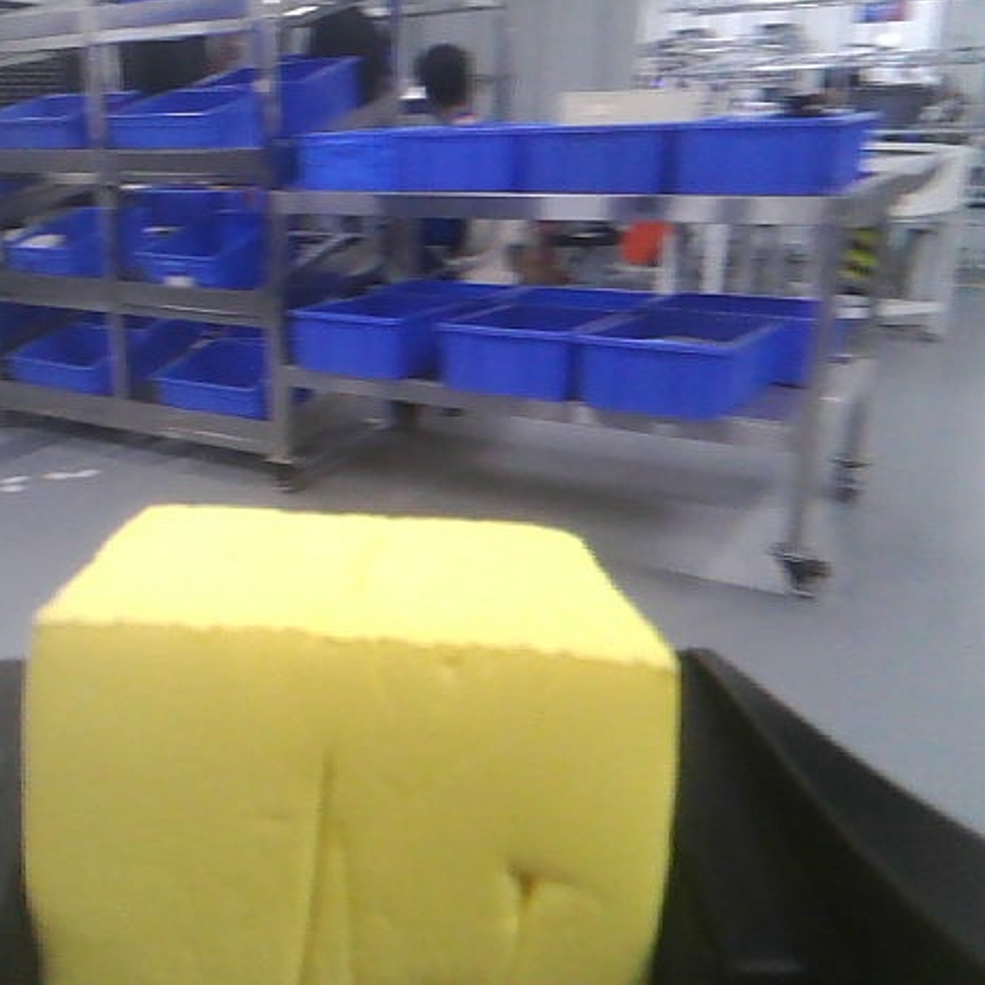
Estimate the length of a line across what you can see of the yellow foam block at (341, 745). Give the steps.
Actual span: about 5.1 cm
Endpoints: (24, 745), (676, 745)
Span in pixels = 676 - 24 = 652 px
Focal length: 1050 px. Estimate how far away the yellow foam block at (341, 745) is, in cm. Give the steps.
Distance from the camera = focal length * actual span / span in pixels = 1050 * 5.1 / 652 = 8.2 cm
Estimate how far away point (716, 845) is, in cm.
9.0
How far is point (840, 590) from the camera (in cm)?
229.7
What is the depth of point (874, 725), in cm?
185.5
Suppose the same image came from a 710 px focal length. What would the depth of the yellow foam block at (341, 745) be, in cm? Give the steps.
Distance from the camera = focal length * actual span / span in pixels = 710 * 5.1 / 652 = 5.6 cm
